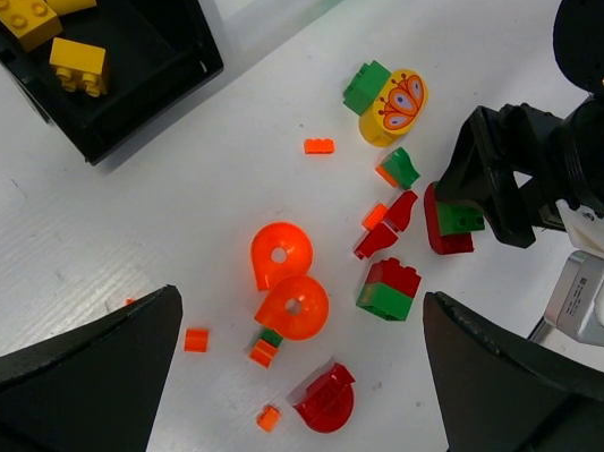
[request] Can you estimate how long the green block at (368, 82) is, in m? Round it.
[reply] I'd put the green block at (368, 82) at 0.04 metres.
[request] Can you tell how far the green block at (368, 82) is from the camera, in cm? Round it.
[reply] It's 36 centimetres away.
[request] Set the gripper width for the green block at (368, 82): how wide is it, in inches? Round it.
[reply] Maybe 1 inch.
